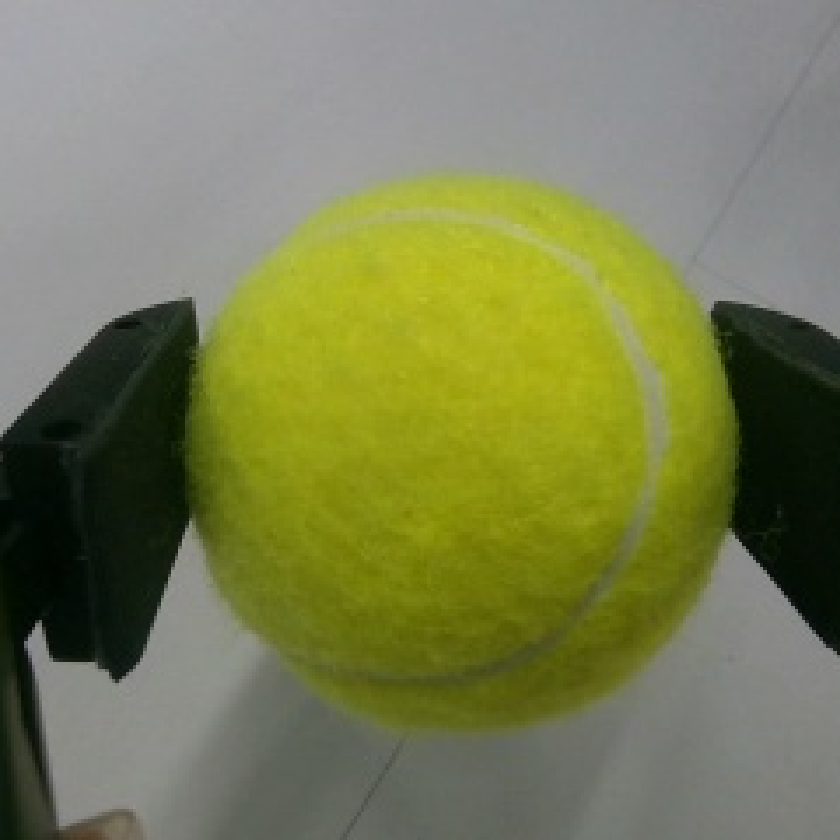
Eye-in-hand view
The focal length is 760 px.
true width of the tennis ball at (460, 432) ... 65 millimetres
